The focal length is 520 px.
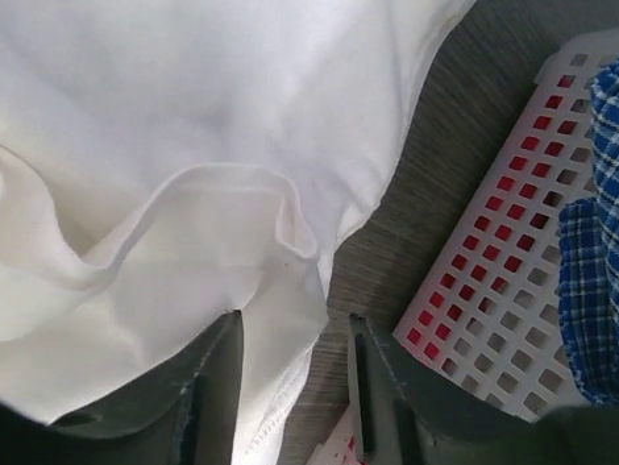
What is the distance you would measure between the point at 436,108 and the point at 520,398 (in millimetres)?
123

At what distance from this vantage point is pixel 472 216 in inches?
9.86

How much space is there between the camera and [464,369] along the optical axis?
21.8 cm

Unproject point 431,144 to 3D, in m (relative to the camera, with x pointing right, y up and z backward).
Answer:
(0.054, 0.039, -0.233)

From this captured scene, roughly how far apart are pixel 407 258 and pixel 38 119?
17.9 cm

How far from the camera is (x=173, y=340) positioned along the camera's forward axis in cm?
16.1

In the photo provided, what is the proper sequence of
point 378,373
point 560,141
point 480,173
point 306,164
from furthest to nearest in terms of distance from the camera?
point 480,173 > point 560,141 > point 306,164 > point 378,373

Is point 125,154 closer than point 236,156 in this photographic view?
Yes

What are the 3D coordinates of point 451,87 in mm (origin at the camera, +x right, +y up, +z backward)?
(61, 62, -225)

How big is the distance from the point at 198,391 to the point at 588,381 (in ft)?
0.378

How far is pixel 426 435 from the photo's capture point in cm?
6.0

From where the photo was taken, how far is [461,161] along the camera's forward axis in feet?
0.825

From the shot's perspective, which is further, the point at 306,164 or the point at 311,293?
the point at 306,164

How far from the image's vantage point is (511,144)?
0.248 meters

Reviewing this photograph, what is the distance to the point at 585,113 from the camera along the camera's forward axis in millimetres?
222

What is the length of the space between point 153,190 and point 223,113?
3.3cm

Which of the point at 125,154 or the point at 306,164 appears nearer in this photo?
the point at 125,154

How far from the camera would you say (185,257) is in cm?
15.5

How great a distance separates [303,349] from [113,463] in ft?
0.379

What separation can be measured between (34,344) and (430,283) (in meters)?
0.176

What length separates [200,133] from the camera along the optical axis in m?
0.159

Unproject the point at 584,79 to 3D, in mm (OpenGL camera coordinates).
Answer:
(121, 67, -230)

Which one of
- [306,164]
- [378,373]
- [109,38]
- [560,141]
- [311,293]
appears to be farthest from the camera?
[560,141]
